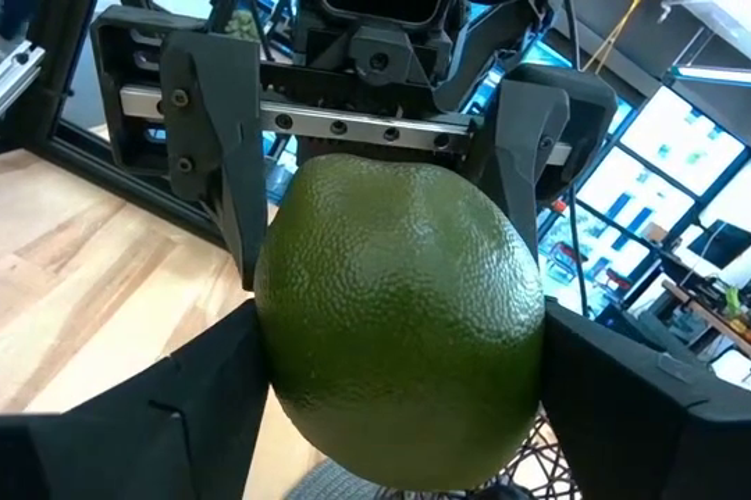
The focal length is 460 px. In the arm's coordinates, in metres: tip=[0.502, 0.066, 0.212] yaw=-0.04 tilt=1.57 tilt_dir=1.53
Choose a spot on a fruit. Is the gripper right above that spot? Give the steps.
Fruit: at (401, 299)
Going straight down, the gripper lands at: (413, 324)
Gap right in the image ≈ -0.013 m
Gap up in the image ≈ -0.024 m (measured in the arm's xy plane; from this camera angle, the point appears above the landing spot)
Image right, in the arm's axes = (cos(yaw), sin(yaw)) = (cos(-0.04), sin(-0.04)) = (0.999, -0.040)
Image up, in the arm's axes = (-sin(yaw), cos(yaw)) = (0.040, 0.999)
Move = gap right × image right + gap up × image up = -0.013 × (0.999, -0.040) + (-0.024) × (0.040, 0.999) = (-0.014, -0.023) m
Goal = tip + move = (0.502, 0.066) + (-0.014, -0.023) = (0.488, 0.043) m
Length of the move = √((-0.014)² + (-0.023)²) = 0.027 m
Lined up (within 0.02 m)? 0.027 ≥ 0.02, so no
